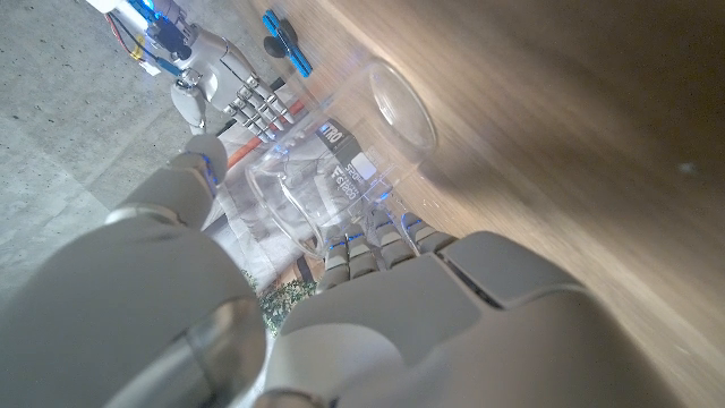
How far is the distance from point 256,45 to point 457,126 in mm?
972

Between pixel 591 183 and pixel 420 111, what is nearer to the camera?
pixel 591 183

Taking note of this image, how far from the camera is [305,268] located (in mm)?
774

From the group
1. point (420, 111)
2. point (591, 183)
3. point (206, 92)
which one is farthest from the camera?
point (206, 92)

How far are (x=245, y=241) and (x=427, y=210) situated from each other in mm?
711

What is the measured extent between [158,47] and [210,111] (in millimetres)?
678

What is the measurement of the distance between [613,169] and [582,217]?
27 mm

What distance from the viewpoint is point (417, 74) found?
0.119 meters

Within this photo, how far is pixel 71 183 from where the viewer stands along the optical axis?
81.1 centimetres

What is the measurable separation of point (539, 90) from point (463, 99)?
34 mm

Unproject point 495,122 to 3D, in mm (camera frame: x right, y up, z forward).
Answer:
(52, 30, 95)

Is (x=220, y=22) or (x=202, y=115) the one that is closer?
(x=202, y=115)

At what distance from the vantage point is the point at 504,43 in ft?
0.231

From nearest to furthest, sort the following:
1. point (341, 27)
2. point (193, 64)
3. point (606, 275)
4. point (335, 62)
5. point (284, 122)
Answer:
point (606, 275), point (341, 27), point (335, 62), point (193, 64), point (284, 122)

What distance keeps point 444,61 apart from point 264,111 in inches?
17.29

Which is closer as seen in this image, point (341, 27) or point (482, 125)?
point (482, 125)

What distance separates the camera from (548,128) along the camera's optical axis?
7.6 centimetres

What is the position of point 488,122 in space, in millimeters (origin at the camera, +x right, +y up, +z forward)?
(51, 31, 98)

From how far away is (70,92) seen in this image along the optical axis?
2.178 ft

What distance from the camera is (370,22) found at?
0.124 meters

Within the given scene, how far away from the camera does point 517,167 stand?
10.2cm

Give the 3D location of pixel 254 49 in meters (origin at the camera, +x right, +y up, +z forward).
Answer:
(-0.354, 0.509, 0.874)

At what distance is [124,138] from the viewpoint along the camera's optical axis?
0.813 metres
